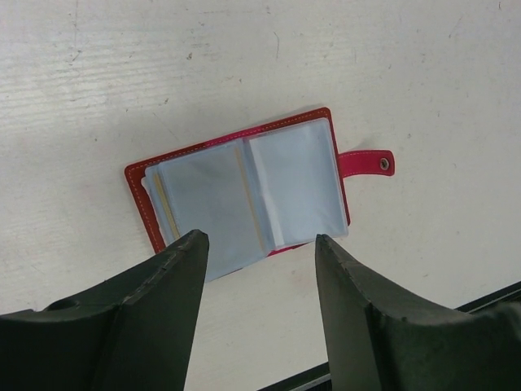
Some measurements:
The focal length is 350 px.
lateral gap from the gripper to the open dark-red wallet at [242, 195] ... left: 18 millimeters
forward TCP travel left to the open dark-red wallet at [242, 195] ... 88 millimeters
